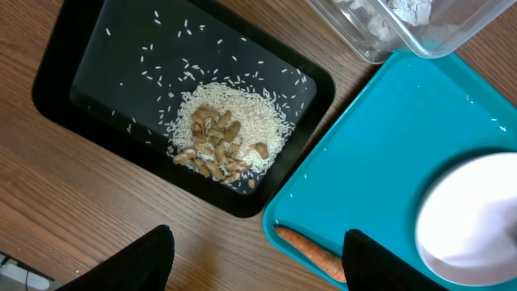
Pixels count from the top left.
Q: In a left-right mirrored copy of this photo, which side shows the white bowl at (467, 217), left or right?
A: left
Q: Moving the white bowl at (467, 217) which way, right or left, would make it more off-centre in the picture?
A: right
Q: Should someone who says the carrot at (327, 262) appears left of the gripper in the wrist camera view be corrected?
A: yes
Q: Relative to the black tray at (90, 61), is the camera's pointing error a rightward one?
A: yes
